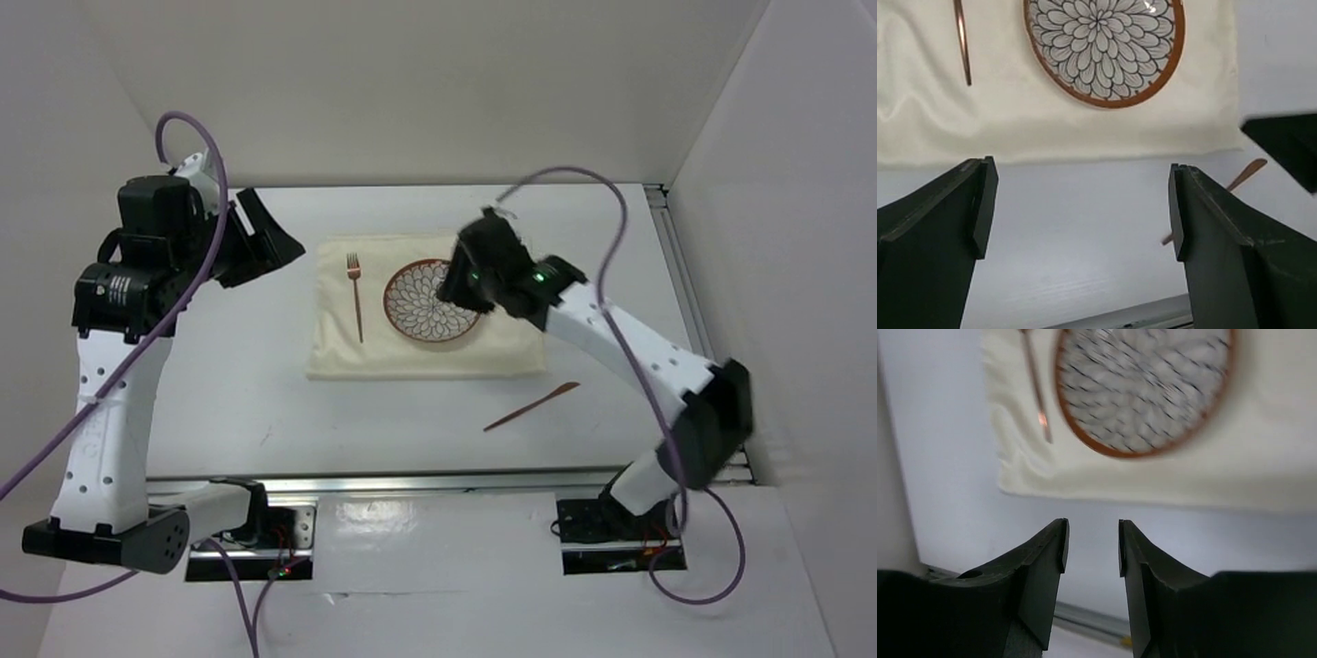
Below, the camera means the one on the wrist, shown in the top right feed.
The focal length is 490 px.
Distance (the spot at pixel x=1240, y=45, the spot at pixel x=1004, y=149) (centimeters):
36.8
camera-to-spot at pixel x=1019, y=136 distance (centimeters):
51.0
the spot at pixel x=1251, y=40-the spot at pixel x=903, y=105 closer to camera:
spot at pixel x=903, y=105
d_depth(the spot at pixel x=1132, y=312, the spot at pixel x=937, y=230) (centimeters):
48.8
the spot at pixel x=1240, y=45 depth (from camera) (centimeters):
66.3
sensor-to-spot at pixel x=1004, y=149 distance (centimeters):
50.2
